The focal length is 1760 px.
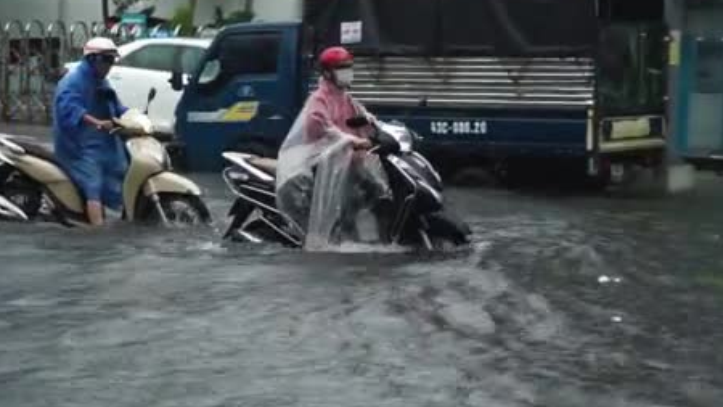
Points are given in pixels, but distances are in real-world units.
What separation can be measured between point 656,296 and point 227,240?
3.61 m

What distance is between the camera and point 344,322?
29.6ft

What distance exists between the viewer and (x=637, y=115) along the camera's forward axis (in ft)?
64.4

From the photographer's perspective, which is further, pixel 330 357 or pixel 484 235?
pixel 484 235

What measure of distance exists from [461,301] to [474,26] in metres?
9.71

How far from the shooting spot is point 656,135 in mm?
20013

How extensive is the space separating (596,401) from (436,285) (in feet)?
11.5

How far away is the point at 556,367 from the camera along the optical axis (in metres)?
7.83

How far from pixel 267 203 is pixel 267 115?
23.5ft

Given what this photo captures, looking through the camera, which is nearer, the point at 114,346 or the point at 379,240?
the point at 114,346

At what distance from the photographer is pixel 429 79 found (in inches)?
763

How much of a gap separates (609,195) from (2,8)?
2515cm

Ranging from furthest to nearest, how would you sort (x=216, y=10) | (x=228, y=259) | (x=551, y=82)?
(x=216, y=10)
(x=551, y=82)
(x=228, y=259)

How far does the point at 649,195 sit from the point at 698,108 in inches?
258

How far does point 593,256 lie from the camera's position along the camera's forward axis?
12485 mm

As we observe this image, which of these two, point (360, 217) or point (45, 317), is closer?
point (45, 317)

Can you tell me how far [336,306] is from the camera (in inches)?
377

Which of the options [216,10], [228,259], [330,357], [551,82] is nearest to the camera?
[330,357]

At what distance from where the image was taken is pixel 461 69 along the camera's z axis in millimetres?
19207

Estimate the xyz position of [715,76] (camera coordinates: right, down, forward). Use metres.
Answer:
(5.17, -1.85, 25.65)

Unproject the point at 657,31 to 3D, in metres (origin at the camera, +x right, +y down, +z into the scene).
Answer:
(3.39, -1.97, 20.09)

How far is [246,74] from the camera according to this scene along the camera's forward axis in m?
19.8

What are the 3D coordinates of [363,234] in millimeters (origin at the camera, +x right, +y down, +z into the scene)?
(17, 213, 12266)
